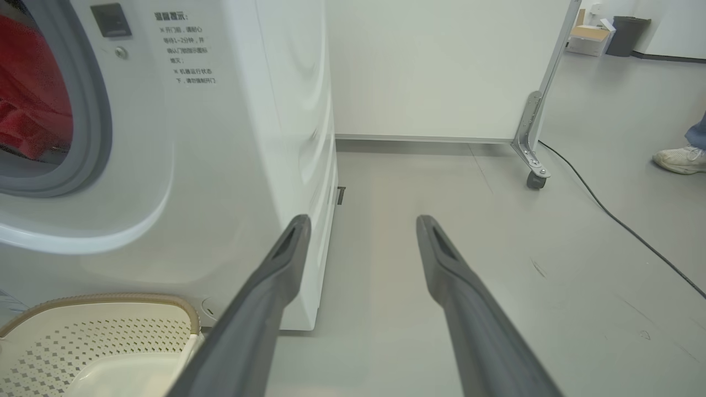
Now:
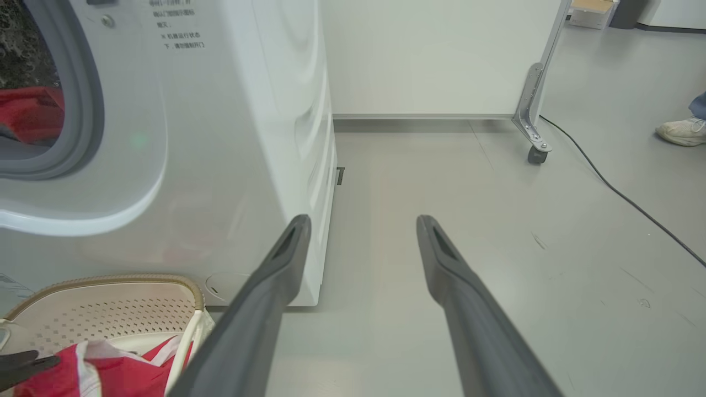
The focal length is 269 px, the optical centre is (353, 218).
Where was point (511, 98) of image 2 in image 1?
[509, 123]
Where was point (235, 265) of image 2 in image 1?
[233, 288]
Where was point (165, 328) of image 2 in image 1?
[158, 349]
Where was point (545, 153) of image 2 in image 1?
[544, 179]
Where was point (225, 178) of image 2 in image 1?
[229, 205]
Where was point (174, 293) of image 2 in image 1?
[169, 314]
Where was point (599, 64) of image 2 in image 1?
[596, 91]
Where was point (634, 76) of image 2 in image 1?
[630, 103]
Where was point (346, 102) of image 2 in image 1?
[348, 122]
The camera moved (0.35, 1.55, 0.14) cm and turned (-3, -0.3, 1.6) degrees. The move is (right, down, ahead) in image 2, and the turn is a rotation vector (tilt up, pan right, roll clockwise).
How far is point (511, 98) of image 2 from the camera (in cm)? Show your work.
Same point in image 1: (509, 123)
Lens distortion: small
Corrected for the turn = (509, 123) rotated by (3, 0.3, -1.6) degrees = (511, 102)
Shift in y = 102 - 98 = 4 px, too small to triangulate
Depth by eye: about 78.4 cm
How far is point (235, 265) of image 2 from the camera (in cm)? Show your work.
Same point in image 1: (233, 288)
Lens distortion: small
Corrected for the turn = (233, 288) rotated by (3, 0.3, -1.6) degrees = (238, 276)
Shift in y = 276 - 265 = 11 px
Pixels from centre = 276 - 218 = 58 px
Depth = (focal length * move down - pixels from centre * move ahead) / shift = (269 * 1.55 - 58 * 0.14) / 11 = (416.95 - 8.12) / 11 = 408.83 / 11 = 37.2 cm
